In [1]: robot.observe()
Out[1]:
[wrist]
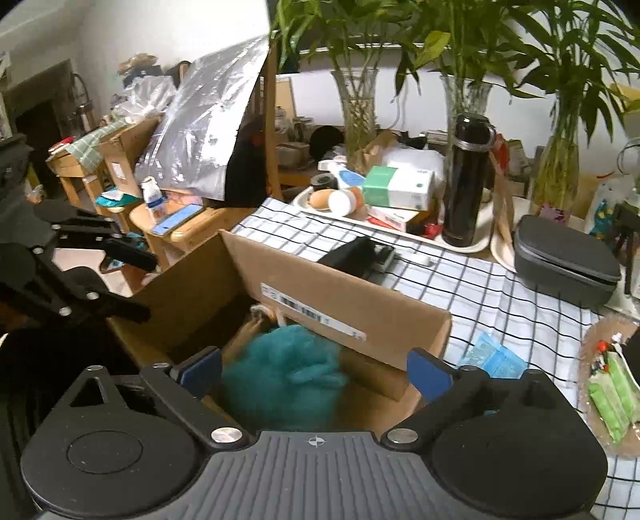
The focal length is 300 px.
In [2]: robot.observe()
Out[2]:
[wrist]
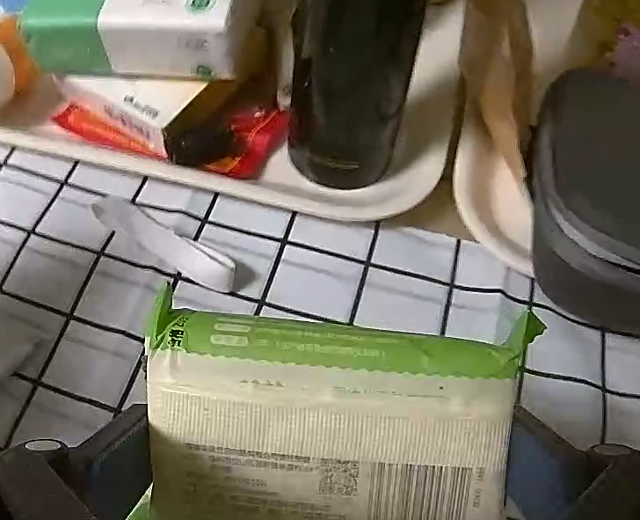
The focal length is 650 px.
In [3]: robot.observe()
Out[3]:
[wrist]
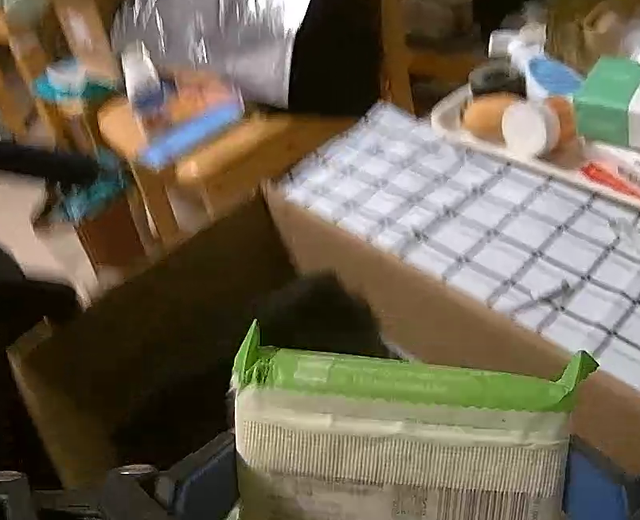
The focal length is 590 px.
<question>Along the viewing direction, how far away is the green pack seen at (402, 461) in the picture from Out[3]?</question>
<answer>Close to 0.110 metres.</answer>
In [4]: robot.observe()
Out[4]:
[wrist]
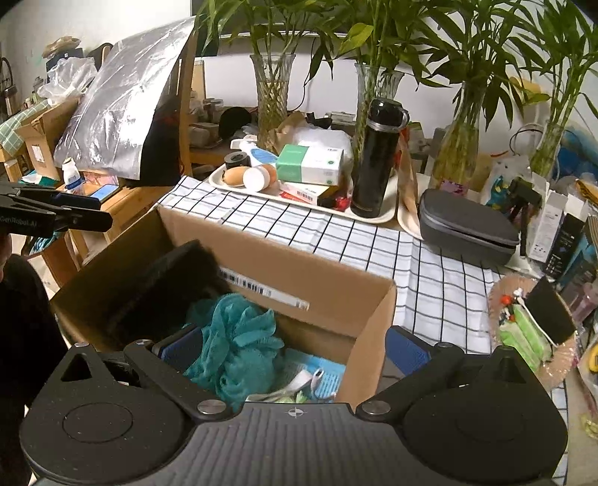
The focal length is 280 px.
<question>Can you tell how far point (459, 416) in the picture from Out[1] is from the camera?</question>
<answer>0.063 metres or so.</answer>
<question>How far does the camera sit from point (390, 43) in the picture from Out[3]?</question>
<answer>Roughly 0.899 metres.</answer>
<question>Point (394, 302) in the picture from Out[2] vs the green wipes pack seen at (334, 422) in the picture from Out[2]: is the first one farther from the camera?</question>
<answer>Yes.</answer>
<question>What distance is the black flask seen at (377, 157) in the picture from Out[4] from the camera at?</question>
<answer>Close to 0.470 metres.</answer>
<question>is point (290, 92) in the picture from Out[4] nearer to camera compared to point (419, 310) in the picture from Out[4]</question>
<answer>No.</answer>
